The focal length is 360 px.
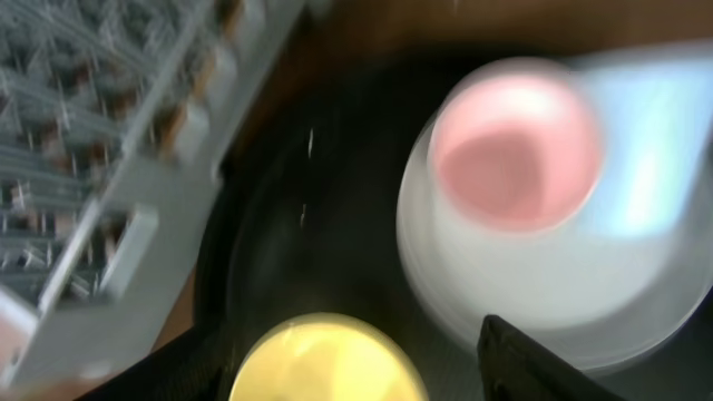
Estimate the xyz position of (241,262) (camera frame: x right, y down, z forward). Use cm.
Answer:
(-8.6, 4.8, 27.7)

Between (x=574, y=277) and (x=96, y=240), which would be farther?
(x=574, y=277)

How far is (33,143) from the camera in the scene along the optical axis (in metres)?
0.308

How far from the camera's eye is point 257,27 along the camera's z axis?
0.238 m

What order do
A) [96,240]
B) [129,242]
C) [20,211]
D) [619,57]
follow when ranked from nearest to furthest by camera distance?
[96,240]
[129,242]
[619,57]
[20,211]

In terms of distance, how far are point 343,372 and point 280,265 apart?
0.089 m

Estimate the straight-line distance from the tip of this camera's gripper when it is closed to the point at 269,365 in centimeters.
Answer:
15.3

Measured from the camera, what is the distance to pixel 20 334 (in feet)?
0.621

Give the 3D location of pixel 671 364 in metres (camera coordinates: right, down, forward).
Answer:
(0.195, 0.101, 0.220)

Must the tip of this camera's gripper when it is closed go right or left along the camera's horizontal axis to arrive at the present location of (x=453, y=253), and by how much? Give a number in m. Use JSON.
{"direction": "right", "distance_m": 0.069}

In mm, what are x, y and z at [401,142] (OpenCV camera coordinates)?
(36, -43, 269)

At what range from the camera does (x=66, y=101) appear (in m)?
0.309

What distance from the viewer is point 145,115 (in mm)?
194

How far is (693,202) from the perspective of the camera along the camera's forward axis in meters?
0.220

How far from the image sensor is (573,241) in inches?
9.35

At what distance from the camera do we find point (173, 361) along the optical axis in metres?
0.067

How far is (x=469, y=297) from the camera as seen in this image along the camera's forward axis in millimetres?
242

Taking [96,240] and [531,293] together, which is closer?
[96,240]

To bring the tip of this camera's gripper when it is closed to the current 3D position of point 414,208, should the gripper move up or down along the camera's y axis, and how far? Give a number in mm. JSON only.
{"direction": "up", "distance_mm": 28}

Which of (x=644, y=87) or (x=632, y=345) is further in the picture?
(x=644, y=87)

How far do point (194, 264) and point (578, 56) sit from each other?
1.071ft

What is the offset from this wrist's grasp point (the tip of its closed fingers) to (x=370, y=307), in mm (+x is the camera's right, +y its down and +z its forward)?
(12, 42, 162)

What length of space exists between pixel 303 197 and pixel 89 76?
225 millimetres

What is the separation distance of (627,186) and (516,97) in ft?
0.305

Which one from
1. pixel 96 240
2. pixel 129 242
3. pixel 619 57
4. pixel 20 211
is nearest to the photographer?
pixel 96 240

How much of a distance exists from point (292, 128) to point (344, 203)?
0.070 metres

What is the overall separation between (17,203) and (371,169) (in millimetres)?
297
